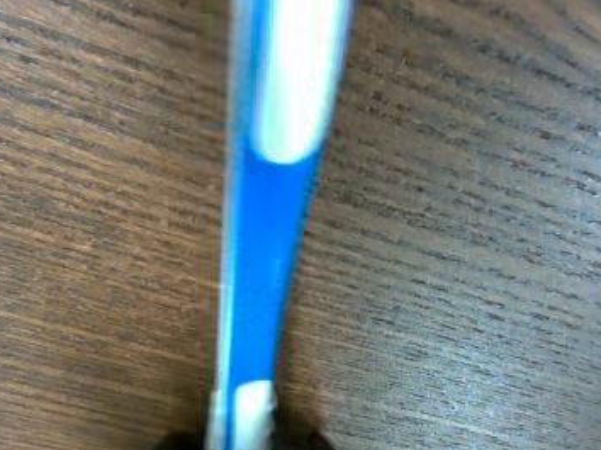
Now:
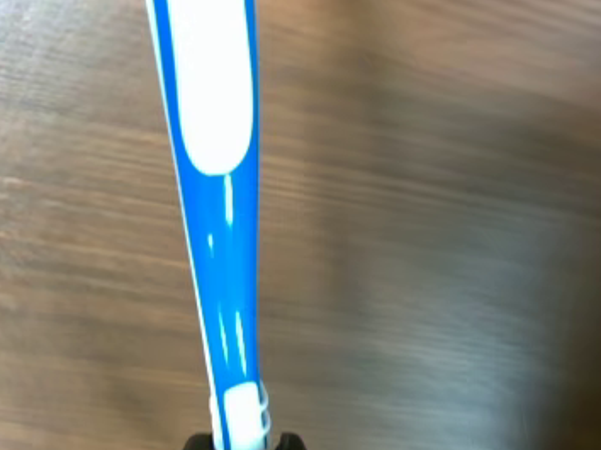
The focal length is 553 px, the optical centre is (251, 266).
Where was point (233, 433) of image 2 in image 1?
moved
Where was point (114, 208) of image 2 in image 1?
[354, 338]
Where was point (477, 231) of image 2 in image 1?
out of view
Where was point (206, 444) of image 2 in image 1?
on the gripper
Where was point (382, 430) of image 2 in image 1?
out of view
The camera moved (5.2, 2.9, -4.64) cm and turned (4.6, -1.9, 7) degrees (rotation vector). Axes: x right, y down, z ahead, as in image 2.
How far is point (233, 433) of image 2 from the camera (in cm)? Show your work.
In image 1: it moved, so can't triangulate
Depth ~ 7.7 cm
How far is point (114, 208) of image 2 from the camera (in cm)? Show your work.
In image 1: (354, 338)
Lens distortion: small
Corrected for the turn = (354, 338) rotated by (-4.6, 1.9, -7) degrees = (385, 370)
Shift in x = 385 - 114 = 271 px
Pixels from centre = 385 - 251 = 134 px
Depth = (focal length * move right - pixels from centre * move ahead) / shift = (553 * 5.2 - 134 * (-4.64)) / 271 = (2875.6 - (-621.76)) / 271 = 3497.36 / 271 = 12.9 cm
